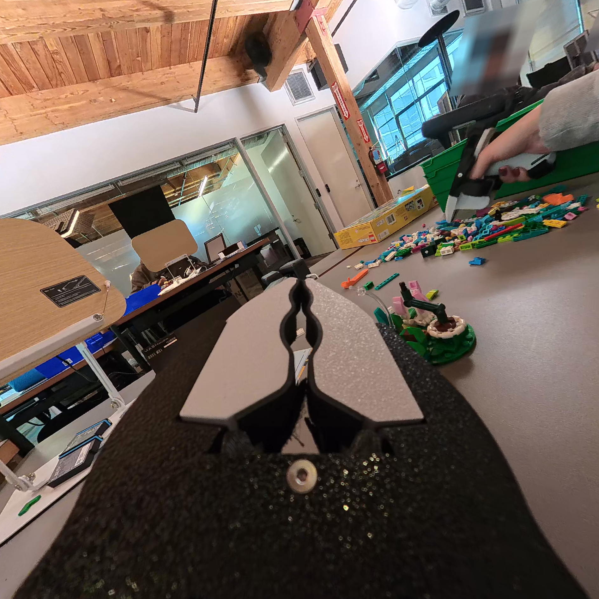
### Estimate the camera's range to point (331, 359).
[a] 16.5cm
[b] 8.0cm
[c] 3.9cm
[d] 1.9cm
b

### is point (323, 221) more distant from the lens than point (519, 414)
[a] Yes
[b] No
a

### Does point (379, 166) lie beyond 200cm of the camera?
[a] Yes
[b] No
a

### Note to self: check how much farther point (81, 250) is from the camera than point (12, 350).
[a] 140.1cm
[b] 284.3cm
b

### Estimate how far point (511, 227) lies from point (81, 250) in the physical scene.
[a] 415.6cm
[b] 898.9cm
a

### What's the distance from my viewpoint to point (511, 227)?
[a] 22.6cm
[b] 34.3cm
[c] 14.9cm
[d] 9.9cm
b

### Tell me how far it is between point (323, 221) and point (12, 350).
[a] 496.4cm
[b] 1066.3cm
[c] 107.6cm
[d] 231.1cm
a

